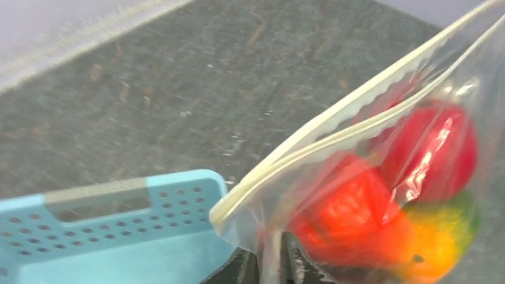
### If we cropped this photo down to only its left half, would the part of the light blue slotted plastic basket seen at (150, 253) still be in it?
yes

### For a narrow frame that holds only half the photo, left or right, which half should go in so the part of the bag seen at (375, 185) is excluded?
left

